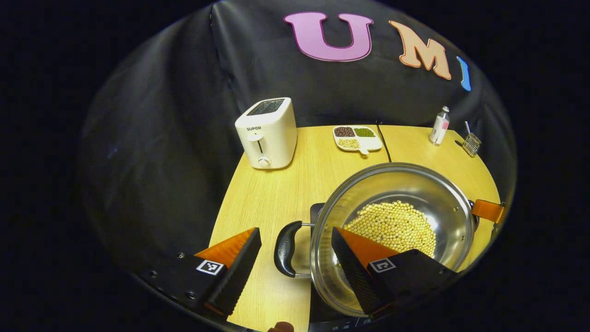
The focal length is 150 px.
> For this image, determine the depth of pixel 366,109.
20.2 inches
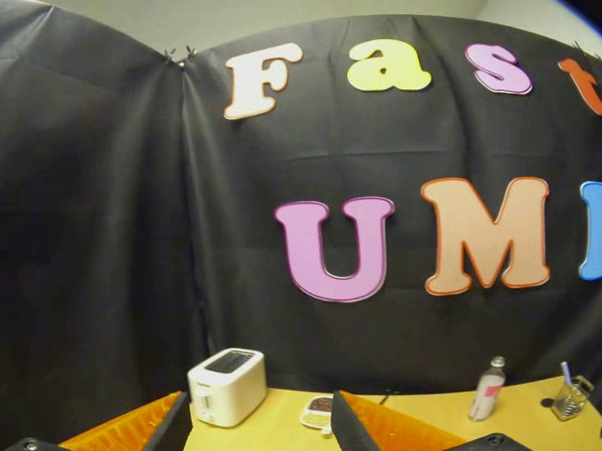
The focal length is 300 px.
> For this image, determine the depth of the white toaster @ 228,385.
20.8 inches
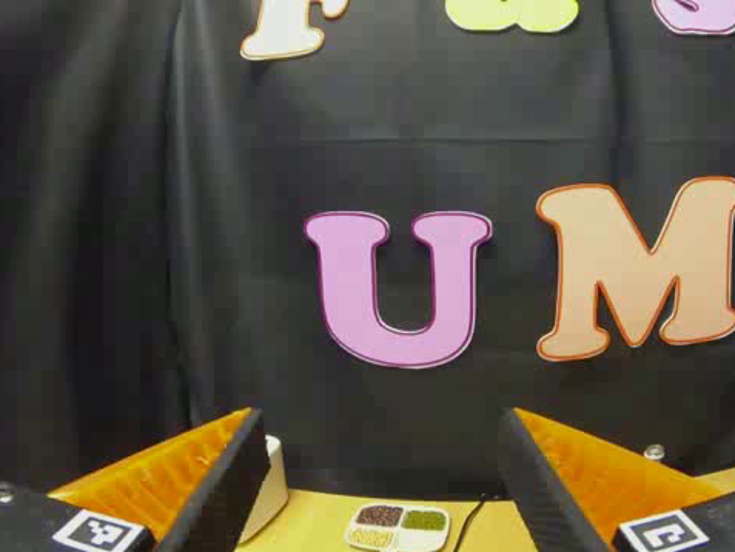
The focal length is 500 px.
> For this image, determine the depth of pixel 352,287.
32.8 inches
